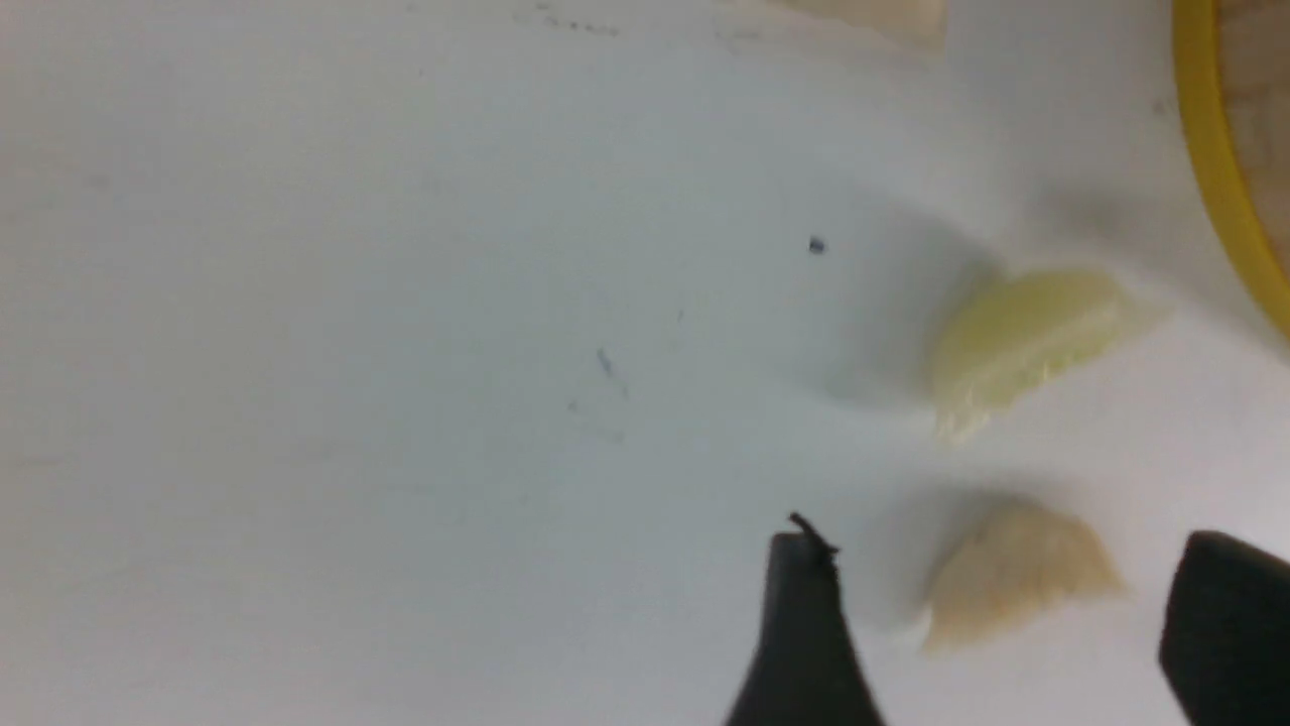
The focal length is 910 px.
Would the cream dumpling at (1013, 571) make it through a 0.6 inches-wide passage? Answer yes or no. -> no
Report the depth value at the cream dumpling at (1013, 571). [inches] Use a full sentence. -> From where the picture was taken, the cream dumpling at (1013, 571) is about 9.6 inches away.
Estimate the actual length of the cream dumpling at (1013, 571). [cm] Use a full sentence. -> The maximum extent of the cream dumpling at (1013, 571) is roughly 5.0 centimetres.
